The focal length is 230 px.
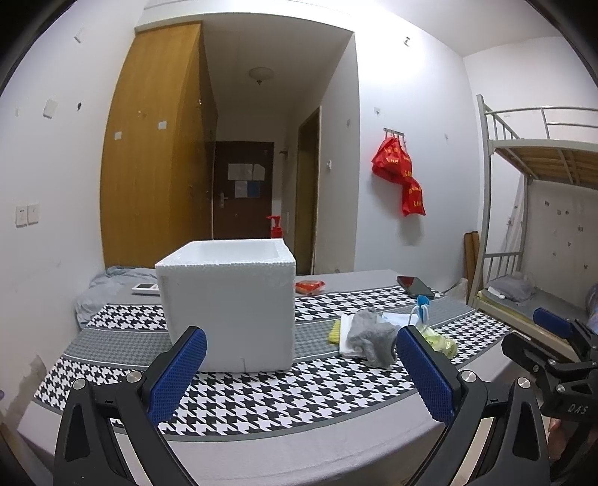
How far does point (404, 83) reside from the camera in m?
1.374

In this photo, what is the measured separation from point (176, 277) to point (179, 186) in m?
1.588

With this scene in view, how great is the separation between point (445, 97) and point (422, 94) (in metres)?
0.363

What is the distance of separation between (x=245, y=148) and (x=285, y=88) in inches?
54.99

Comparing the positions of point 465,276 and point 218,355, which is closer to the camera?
point 218,355

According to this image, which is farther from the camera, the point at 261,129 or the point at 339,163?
the point at 261,129

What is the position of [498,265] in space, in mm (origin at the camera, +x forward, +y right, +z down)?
(1357, 1605, 38)

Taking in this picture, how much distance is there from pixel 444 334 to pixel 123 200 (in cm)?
177.7

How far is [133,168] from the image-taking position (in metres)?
1.147

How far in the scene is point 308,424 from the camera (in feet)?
0.693

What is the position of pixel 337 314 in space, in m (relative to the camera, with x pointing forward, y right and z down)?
(0.483, 0.079, 0.117)

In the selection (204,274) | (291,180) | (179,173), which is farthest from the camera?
(291,180)

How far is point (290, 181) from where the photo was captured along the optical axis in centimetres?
326.1

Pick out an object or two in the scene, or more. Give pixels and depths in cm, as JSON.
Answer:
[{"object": "white foam box", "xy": [228, 306], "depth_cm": 26.2}, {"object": "green-yellow packet", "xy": [441, 342], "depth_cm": 30.5}, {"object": "houndstooth-covered table", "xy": [261, 396], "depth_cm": 25.2}, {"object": "grey sock", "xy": [373, 338], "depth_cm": 31.9}, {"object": "yellow cloth", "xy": [334, 332], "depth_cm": 38.9}, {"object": "dark phone", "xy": [415, 286], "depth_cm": 62.1}]

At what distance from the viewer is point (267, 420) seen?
0.215 m

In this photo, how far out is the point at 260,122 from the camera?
3506 millimetres

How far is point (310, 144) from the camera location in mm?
2721

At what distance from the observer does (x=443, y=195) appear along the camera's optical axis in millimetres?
1724
